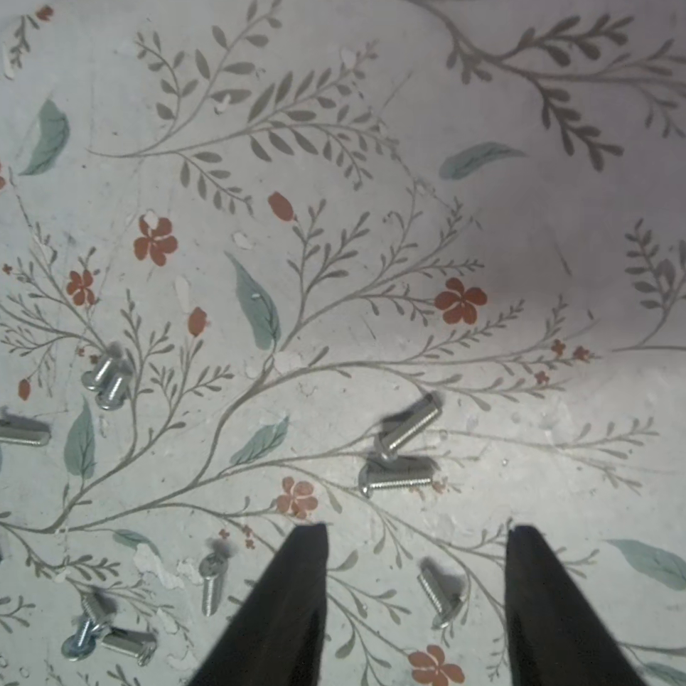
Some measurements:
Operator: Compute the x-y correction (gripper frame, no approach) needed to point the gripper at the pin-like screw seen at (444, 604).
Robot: right 1.0 cm, then down 7.4 cm
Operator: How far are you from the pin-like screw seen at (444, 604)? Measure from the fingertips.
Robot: ~8.3 cm
